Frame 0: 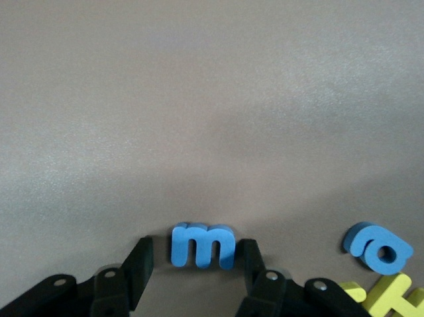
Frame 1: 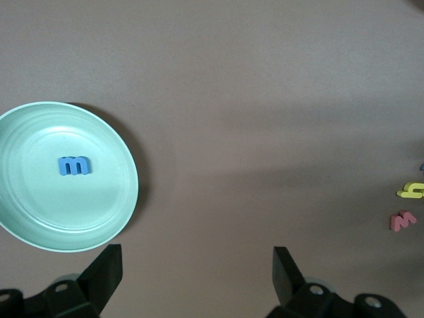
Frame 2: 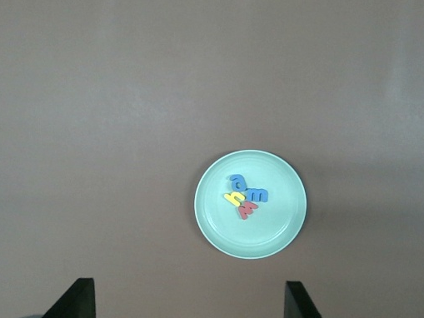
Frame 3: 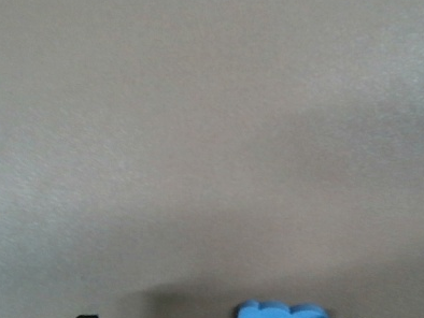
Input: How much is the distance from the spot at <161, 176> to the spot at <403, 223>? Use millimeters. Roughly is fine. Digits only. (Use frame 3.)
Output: 98
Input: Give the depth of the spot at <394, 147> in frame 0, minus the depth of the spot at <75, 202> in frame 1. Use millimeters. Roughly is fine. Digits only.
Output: -203
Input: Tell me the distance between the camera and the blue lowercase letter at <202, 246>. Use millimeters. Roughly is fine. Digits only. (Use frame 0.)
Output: 146
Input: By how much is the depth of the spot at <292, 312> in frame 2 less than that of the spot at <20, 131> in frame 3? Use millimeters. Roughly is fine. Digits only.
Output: 44
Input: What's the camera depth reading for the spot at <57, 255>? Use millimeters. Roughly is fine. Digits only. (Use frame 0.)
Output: 154
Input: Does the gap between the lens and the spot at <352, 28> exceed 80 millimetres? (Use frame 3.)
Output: yes
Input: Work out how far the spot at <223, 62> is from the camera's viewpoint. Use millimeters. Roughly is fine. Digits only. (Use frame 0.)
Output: 148
